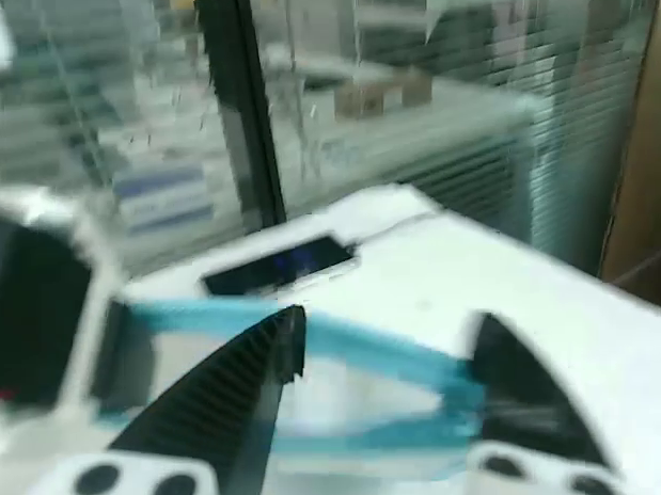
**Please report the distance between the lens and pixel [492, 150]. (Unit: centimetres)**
77.2 cm

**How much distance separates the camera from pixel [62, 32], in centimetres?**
45.5 cm

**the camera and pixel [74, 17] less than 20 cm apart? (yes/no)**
no

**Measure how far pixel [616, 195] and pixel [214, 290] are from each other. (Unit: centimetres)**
83.5 cm

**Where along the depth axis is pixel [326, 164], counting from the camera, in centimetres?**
63.4 cm

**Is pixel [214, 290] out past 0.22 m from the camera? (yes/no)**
yes

